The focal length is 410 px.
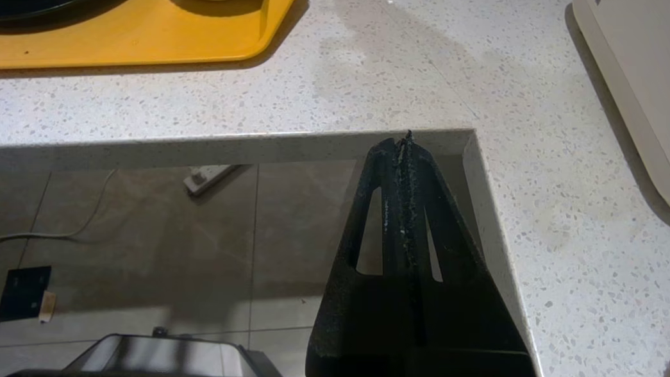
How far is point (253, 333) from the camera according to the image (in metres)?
1.164

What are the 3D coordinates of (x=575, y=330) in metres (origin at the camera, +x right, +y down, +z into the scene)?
(0.140, 0.083, 0.233)

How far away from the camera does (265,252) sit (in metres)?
1.275

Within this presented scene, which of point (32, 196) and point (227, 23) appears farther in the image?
point (32, 196)

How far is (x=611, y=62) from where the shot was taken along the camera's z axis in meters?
0.288

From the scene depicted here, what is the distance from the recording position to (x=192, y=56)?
32.5cm

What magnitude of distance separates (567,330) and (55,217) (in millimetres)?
1509

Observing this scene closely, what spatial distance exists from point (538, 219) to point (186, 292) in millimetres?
1148

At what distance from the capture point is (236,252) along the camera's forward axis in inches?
50.24

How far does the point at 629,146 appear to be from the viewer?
29.0 centimetres

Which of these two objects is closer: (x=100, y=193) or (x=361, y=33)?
(x=361, y=33)

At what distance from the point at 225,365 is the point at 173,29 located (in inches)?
27.09

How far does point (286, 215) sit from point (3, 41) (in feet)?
3.370

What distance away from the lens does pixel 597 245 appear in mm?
257

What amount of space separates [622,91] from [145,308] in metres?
1.260

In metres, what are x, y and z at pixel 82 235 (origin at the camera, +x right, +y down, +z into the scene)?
(-0.783, 0.145, 1.311)

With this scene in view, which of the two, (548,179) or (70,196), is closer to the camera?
(548,179)

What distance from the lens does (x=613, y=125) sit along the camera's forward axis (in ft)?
0.981

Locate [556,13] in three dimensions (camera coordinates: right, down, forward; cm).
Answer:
(19.6, -15.5, 34.5)

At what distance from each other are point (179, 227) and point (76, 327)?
1.233 feet

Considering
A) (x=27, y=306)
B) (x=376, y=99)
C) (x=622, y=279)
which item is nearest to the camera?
(x=622, y=279)

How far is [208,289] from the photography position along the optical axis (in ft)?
4.023

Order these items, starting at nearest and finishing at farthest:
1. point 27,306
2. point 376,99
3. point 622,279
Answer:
1. point 622,279
2. point 376,99
3. point 27,306
